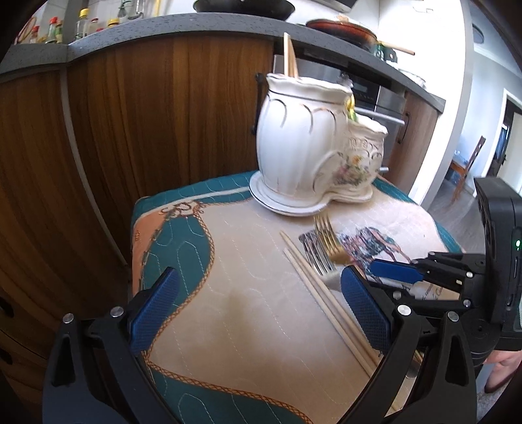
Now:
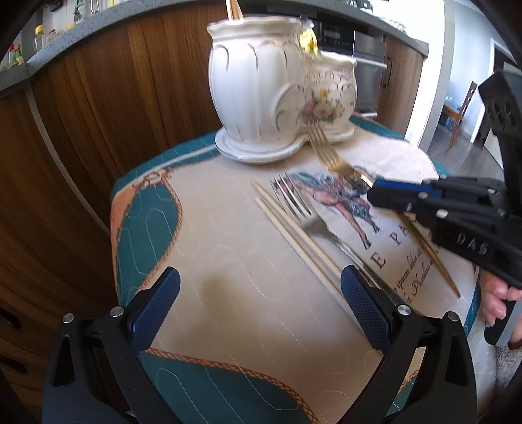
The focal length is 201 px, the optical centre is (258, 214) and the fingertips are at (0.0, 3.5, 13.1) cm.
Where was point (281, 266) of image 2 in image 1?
[304, 312]
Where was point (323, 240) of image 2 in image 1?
[340, 294]
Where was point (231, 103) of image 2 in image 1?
[277, 157]
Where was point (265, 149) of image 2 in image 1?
[297, 204]
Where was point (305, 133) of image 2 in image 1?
[332, 192]
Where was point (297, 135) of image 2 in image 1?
[325, 193]
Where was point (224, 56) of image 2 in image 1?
[281, 112]
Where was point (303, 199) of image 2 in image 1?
[326, 256]
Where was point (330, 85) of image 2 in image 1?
[362, 153]
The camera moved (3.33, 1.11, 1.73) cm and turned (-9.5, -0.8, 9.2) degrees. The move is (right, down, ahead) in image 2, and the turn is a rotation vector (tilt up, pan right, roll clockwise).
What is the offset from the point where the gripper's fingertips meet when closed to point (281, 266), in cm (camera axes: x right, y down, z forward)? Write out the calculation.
Match in image 1: (304, 312)
Lens distortion: too large to triangulate
Depth: about 13.9 cm
Right of the camera: about 1.7 cm
Down from the camera: about 3.7 cm
From the fingertips = (right, down, depth) - fingertips = (1.7, 3.7, 13.9) - (0.0, 3.5, 13.1) = (1.7, 0.2, 0.8) cm
Between the fingers? maybe
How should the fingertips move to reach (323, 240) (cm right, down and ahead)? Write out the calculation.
Match in image 1: (340, 294)
Lens distortion: too large to triangulate
Depth: about 15.1 cm
Right of the camera: about 5.1 cm
Down from the camera: about 2.1 cm
From the fingertips = (right, down, depth) - fingertips = (5.1, 2.1, 15.1) - (0.0, 3.5, 13.1) = (5.1, -1.4, 2.0) cm
Between the fingers? no
